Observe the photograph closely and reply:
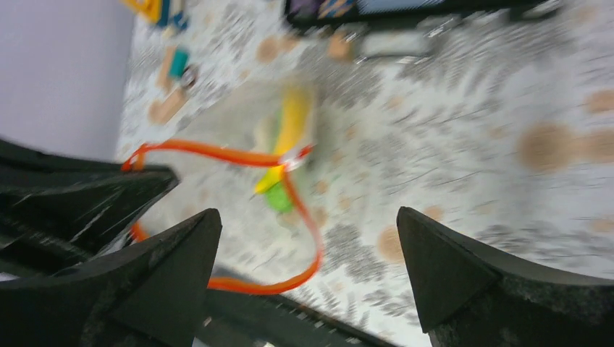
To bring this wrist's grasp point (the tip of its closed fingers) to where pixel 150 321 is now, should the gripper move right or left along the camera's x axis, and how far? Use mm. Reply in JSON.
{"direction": "left", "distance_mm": 44}

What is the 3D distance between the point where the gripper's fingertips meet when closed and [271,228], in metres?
0.303

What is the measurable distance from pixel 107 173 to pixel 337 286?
0.923ft

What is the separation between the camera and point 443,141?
13.01 inches

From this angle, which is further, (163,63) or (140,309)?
(163,63)

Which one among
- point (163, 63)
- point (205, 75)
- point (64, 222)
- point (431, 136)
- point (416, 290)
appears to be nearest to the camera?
point (416, 290)

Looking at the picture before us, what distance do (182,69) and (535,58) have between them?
1.699 feet

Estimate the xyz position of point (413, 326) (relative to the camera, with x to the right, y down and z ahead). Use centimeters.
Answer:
(11.2, 16.3, 33.8)

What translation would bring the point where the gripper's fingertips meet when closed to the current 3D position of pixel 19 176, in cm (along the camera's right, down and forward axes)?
(-16.6, -1.8, 2.8)

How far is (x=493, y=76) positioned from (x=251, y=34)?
342mm

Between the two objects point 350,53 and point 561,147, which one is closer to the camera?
point 561,147

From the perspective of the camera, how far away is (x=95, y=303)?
65 mm

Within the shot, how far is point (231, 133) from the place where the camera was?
49.1 cm

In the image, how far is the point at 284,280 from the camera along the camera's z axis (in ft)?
1.402

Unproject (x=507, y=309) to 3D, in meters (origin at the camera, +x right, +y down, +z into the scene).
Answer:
(0.043, 0.029, 0.067)

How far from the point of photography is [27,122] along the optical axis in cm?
60.3

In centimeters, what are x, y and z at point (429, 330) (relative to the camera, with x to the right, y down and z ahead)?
(4.3, 5.5, 11.1)

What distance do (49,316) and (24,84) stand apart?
0.759m

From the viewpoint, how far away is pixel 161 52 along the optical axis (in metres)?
0.596

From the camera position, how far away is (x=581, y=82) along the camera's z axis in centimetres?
27.3

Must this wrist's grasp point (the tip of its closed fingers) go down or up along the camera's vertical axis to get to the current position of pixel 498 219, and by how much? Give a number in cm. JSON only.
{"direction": "down", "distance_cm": 2.3}

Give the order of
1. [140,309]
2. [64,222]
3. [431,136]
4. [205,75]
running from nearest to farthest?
1. [140,309]
2. [64,222]
3. [431,136]
4. [205,75]

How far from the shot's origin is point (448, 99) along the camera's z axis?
32.9 cm

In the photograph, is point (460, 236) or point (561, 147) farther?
point (561, 147)

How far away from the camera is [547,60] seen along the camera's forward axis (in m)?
0.286

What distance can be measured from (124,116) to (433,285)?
2.349ft

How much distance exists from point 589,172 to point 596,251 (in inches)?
2.65
